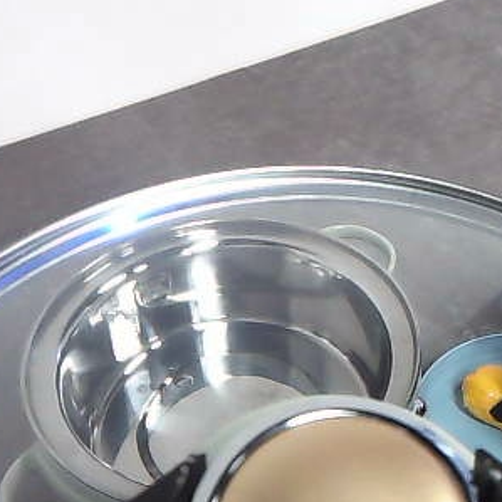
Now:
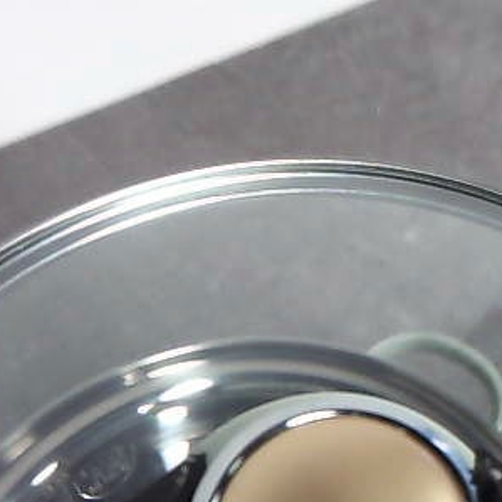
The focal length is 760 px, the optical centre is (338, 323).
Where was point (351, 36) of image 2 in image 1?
[351, 51]
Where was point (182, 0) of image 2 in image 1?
[220, 19]
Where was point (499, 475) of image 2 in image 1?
on the gripper
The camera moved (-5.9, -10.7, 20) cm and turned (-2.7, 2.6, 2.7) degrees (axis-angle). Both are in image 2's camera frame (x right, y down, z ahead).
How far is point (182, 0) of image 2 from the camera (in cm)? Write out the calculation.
In image 1: (220, 19)
Lens distortion: small
Corrected for the turn = (220, 19) rotated by (2.7, -2.6, -2.7) degrees = (166, -19)
Disparity in y = -19 - 0 = -19 px
Pixels from centre = -19 - 323 = -342 px
Depth = (focal length × move down - pixels from centre × move ahead) / disparity = (760 × (-10.7) - (-342) × 20) / (-19) = (-8132 - (-6840)) / (-19) = -1292 / (-19) = 68.0 cm
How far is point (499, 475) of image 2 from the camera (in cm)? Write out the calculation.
In image 1: it moves with the camera, so can't triangulate
Depth ≈ 11.9 cm
